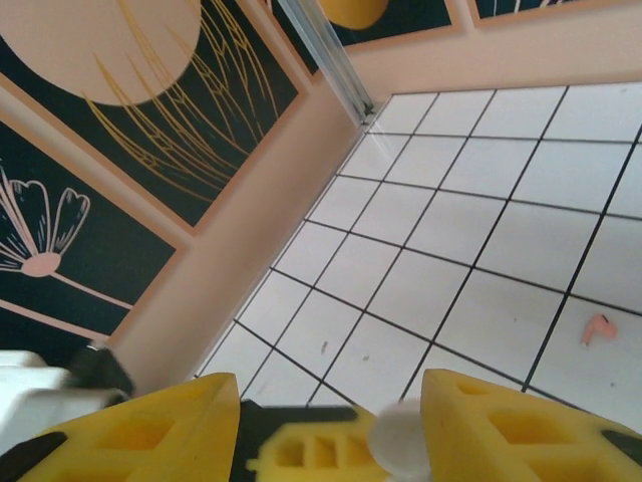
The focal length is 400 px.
Compared with the jaws, is the pink earbud at (599,327) on the left or the right?
right
How far must I push the gripper forward so the fingertips line up with the pink earbud at (599,327)? In centimetres, please. Leave out the unit.
21.2
